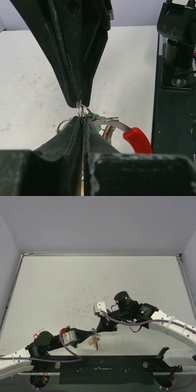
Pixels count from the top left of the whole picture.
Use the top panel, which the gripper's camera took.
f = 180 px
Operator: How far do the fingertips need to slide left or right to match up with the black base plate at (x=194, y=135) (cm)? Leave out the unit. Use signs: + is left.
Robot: -18.8
